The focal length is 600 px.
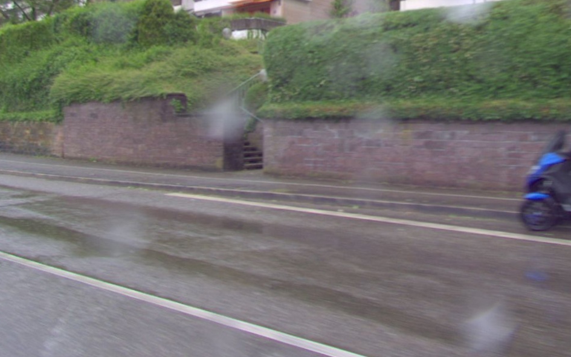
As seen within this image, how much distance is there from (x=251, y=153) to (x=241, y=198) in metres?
6.40

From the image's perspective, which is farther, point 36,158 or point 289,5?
point 289,5

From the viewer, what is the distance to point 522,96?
10.7m

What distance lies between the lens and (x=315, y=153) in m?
14.0

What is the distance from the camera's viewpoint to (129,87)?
756 inches

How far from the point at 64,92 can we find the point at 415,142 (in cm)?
1436

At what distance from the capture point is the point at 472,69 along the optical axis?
11289 mm

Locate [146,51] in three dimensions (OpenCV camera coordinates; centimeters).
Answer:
(-491, -446, 2218)

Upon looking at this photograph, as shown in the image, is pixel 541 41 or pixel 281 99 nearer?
pixel 541 41

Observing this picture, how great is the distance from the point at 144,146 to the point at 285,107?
6260 millimetres

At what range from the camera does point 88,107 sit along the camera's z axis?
2151 cm

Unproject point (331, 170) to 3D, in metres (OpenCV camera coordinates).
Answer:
(1.07, -0.19, 13.79)

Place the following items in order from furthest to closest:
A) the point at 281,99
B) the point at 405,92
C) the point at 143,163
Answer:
the point at 143,163 → the point at 281,99 → the point at 405,92

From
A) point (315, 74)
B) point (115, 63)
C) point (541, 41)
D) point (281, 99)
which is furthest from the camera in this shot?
point (115, 63)

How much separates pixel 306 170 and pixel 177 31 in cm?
1052

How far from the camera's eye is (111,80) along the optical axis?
20130 millimetres

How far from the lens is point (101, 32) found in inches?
961

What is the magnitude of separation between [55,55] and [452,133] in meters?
18.4

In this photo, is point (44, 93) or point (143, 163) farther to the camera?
point (44, 93)

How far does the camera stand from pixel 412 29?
40.0ft

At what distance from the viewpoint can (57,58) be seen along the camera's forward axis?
2379 cm

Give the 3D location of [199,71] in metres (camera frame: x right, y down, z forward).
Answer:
(-2.78, -3.45, 20.35)

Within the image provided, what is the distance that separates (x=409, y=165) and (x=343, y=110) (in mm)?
1979
